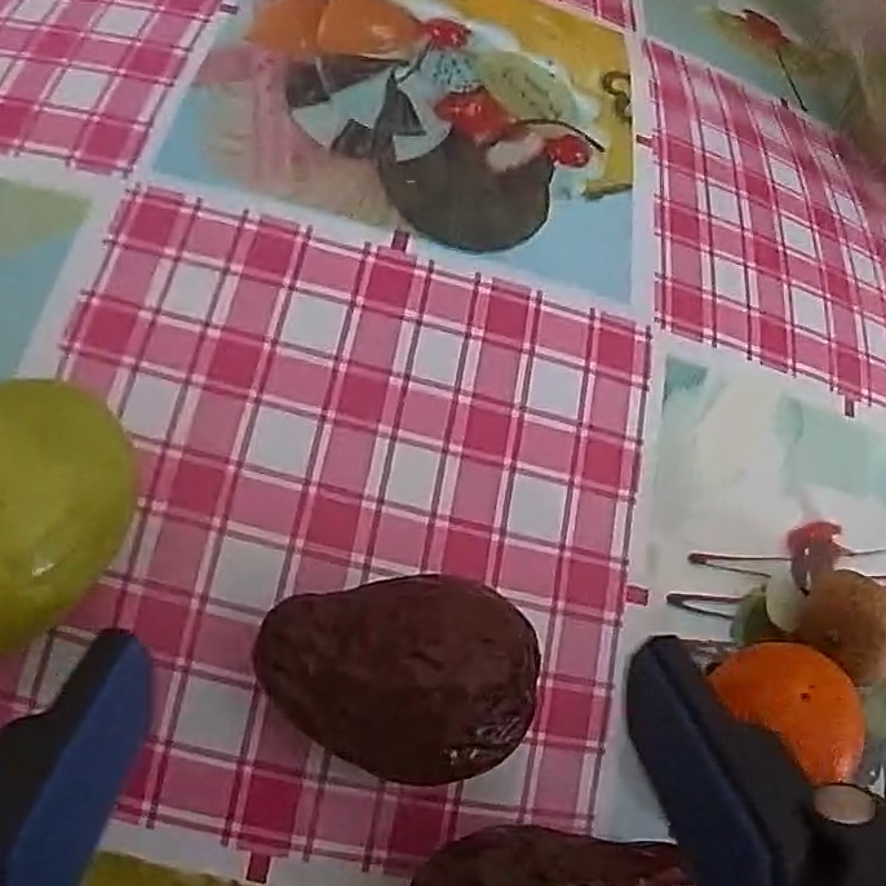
<question>Suppose a coordinate system puts the orange located at (789, 708) at a higher x than the dark brown avocado located at (398, 695). Toward which image side, right or left, does x increase?</question>
<answer>Right.</answer>
<question>Suppose the camera were aimed squarely at the dark brown avocado located at (398, 695). Which way, left or right, should it pan to center the orange located at (789, 708)?</question>
<answer>Right.</answer>
